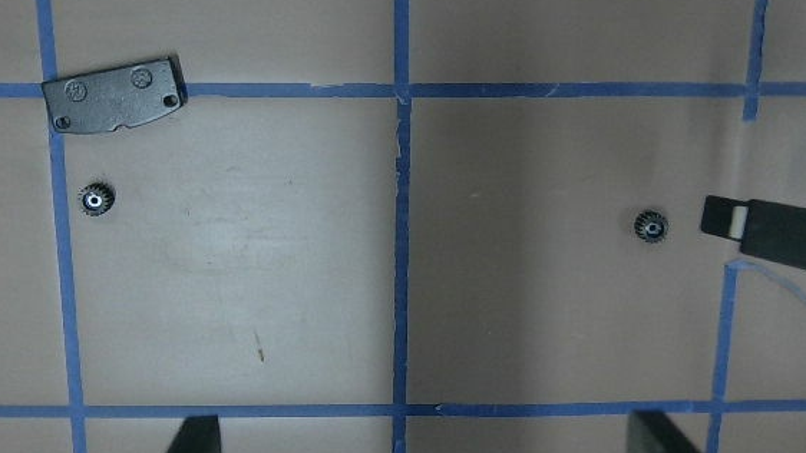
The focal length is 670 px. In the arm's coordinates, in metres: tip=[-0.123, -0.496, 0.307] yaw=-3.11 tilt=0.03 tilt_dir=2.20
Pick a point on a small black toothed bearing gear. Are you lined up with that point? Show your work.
Small black toothed bearing gear: pixel (98, 198)
Spot straight below the gripper: (380, 206)
Error right in the picture ≈ -0.196 m
Error up in the picture ≈ 0.011 m
Picture right, in the arm's axes = (cos(yaw), sin(yaw)) = (cos(-3.11), sin(-3.11)) = (-1.000, -0.032)
Picture up, in the arm's axes = (-sin(yaw), cos(yaw)) = (0.032, -1.000)
Move = error right × picture right + error up × picture up = -0.196 × (-1.000, -0.032) + 0.011 × (0.032, -1.000) = (0.196, -0.005) m
New position = tip + move = (-0.123, -0.496) + (0.196, -0.005) = (0.073, -0.501) m
Length of the move = √(0.196² + (-0.005)²) = 0.196 m
Lined up (within 0.02 m)? 0.196 ≥ 0.02, so no
